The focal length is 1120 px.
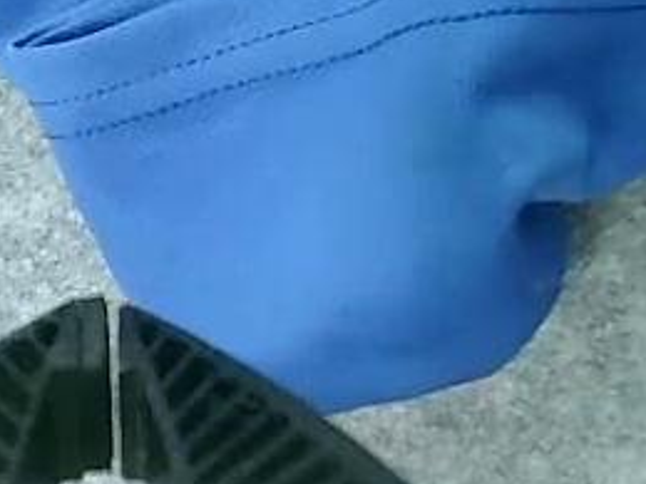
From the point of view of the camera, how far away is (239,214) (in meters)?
0.197

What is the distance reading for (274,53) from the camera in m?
0.189

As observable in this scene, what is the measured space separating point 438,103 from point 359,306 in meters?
0.037

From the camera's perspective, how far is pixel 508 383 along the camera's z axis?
0.778ft

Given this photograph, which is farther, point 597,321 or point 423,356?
point 597,321

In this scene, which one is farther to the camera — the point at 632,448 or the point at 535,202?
the point at 632,448

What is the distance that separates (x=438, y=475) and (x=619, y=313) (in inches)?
1.95

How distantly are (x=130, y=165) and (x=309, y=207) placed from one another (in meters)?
0.035

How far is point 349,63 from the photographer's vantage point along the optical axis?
0.184 m

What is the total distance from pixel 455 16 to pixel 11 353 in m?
0.089

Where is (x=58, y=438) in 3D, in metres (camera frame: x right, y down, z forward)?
(-0.028, 0.021, 0.120)

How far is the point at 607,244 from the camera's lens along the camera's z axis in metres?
0.229

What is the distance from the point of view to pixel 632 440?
0.770 feet

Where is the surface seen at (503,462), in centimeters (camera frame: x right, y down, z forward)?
(3.6, 4.4, 24.1)

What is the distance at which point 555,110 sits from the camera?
0.180 m

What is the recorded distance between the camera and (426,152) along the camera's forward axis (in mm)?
177
